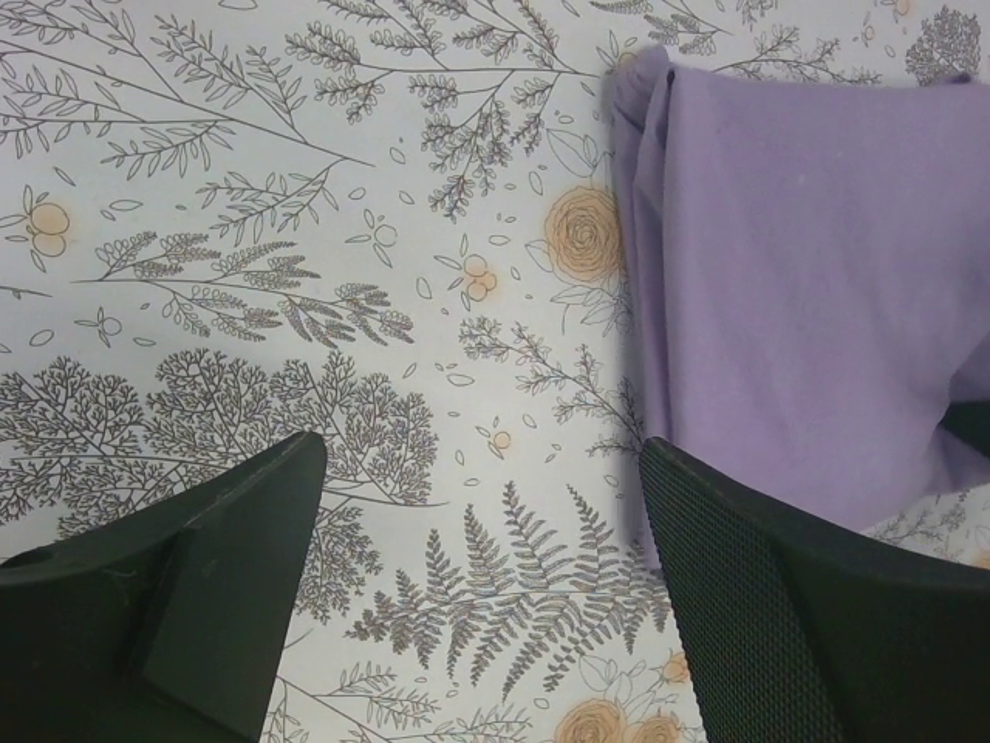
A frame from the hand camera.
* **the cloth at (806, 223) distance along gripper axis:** 14.0cm.
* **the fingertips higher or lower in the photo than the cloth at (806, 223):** Lower.
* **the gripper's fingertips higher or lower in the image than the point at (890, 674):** Higher.
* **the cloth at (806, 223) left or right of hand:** Right.
